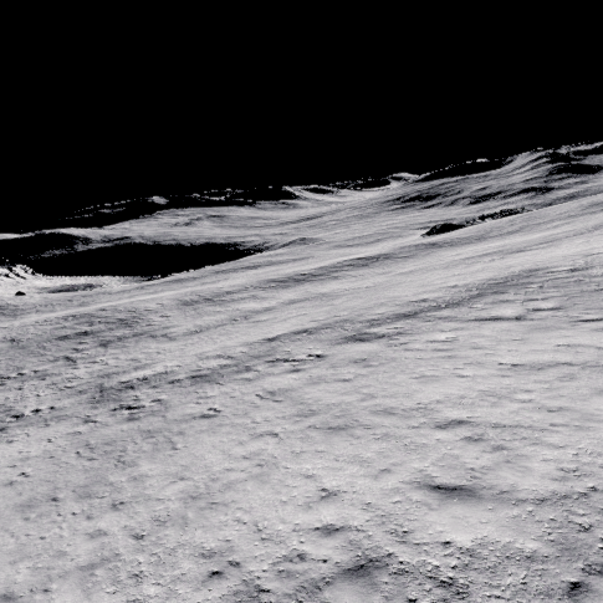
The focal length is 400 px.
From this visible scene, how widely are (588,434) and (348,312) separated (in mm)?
18857

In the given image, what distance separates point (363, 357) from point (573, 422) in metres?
8.83

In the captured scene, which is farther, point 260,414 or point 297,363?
point 297,363

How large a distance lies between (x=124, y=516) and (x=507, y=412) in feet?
33.2

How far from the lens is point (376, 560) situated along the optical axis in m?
6.39

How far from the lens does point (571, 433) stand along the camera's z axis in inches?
339

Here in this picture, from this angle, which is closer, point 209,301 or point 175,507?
point 175,507

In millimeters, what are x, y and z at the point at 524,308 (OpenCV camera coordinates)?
(10433, 424, 18494)

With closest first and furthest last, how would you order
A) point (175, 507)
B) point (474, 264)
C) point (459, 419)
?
point (175, 507)
point (459, 419)
point (474, 264)

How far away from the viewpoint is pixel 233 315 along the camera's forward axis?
38.3 metres

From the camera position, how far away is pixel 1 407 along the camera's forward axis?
2439cm

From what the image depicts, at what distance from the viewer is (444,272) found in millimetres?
33963

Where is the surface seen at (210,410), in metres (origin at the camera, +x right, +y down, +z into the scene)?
(-3.53, 4.32, 15.25)

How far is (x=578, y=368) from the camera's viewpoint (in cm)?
1155

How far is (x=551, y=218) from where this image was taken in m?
54.2

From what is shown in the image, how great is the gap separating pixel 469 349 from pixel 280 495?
31.7 feet

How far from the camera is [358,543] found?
6.84 metres

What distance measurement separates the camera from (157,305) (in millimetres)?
50045

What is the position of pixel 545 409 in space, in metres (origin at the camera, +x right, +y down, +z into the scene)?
(6.19, 2.78, 9.80)

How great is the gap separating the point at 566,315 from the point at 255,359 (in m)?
14.4

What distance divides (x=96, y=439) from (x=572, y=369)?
16950 mm

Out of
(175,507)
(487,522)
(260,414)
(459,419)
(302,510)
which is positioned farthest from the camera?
(260,414)

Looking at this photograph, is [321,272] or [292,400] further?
[321,272]
